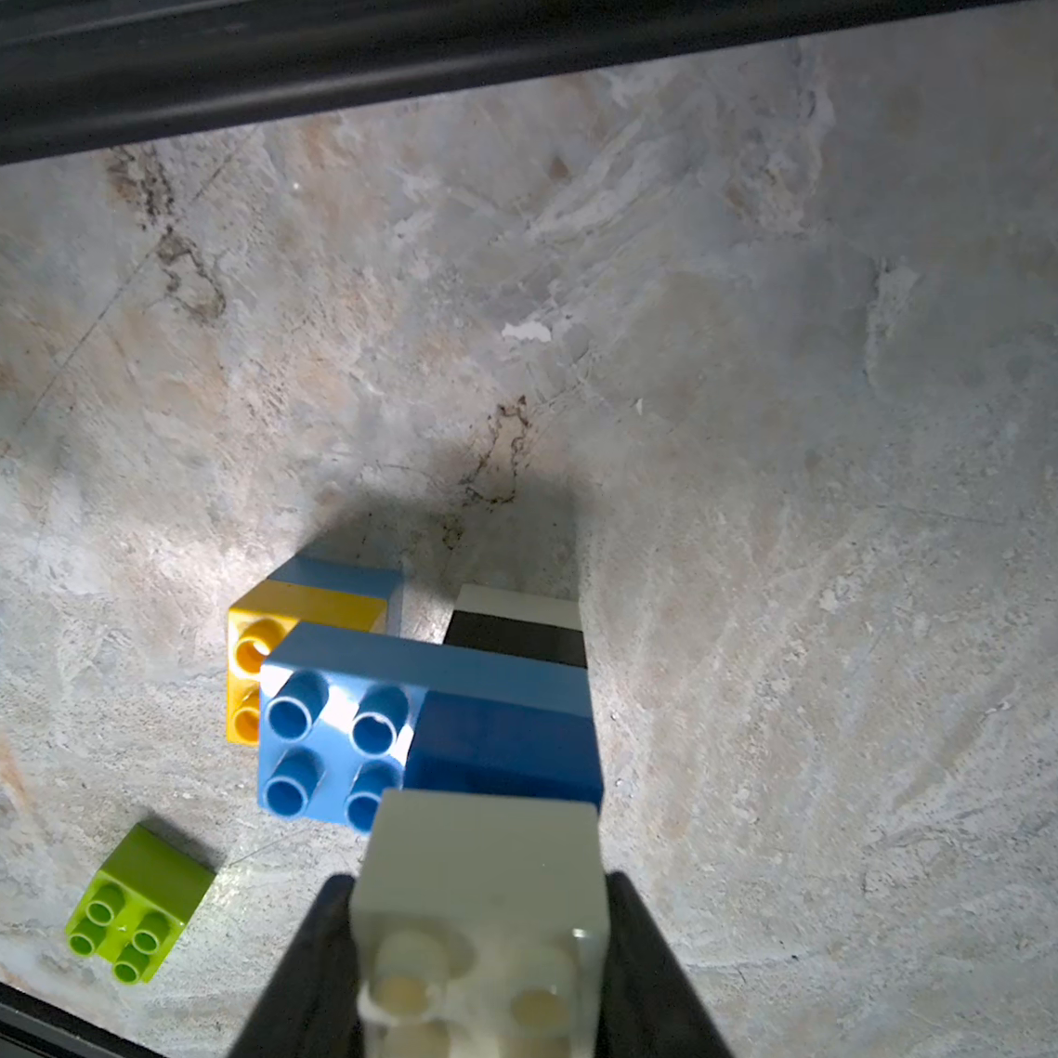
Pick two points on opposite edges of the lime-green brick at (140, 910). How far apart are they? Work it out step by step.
Physical span ≈ 3.2 cm
Edge pixels: (92, 878), (178, 935)
Span in the image = √((178 - 92)² + (935 - 878)²) = 103 px
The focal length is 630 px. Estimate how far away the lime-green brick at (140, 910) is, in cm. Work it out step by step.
Distance = focal length × physical span / span in the image = 630 × 3.2 / 103 = 19.6 cm
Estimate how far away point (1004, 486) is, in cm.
15.8
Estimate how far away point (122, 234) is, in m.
0.153
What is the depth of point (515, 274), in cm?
15.0
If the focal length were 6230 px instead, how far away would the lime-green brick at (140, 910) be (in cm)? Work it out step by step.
Distance = focal length × physical span / span in the image = 6230 × 3.2 / 103 = 193.6 cm
